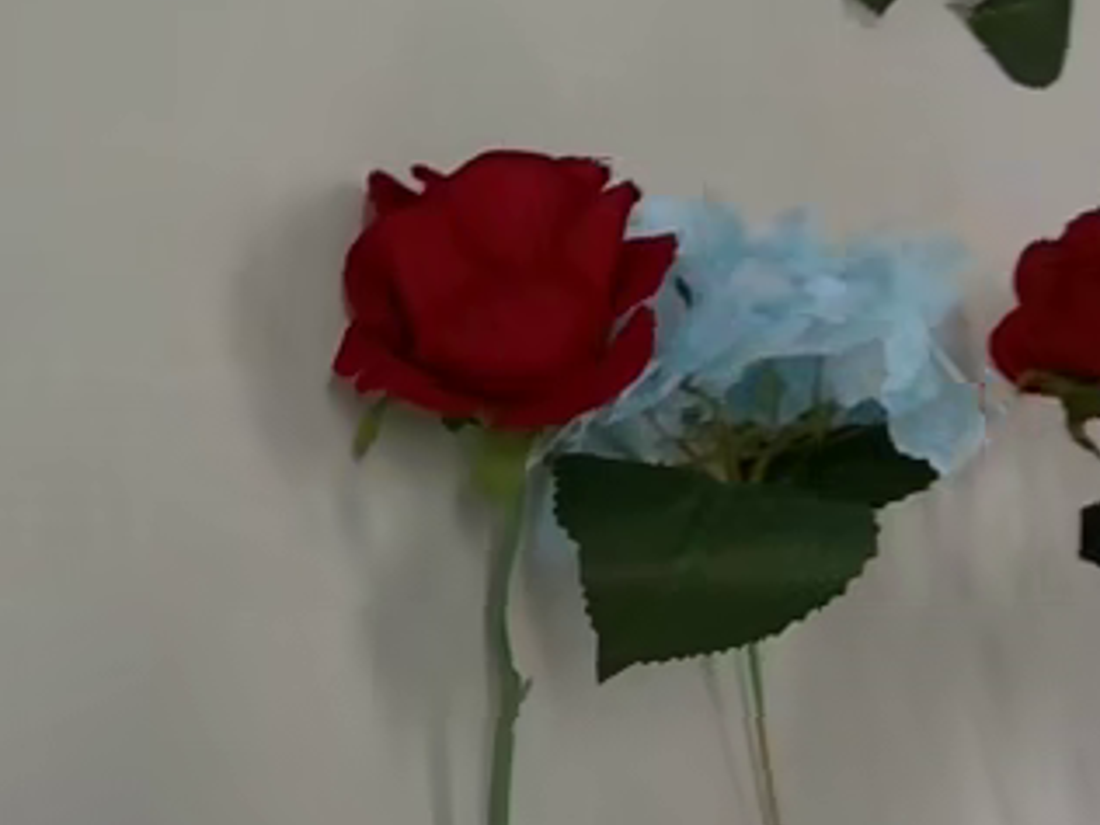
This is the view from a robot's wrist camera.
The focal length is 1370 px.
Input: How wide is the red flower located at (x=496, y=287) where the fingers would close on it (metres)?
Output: I'd say 0.082 metres.
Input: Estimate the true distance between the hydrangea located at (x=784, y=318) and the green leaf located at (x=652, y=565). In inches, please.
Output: 3.0 inches
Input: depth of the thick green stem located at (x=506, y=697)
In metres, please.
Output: Roughly 0.386 metres.
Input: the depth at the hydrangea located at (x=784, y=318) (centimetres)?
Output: Roughly 36.8 centimetres.
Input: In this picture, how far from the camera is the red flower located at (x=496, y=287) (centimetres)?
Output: Estimated at 34.0 centimetres.
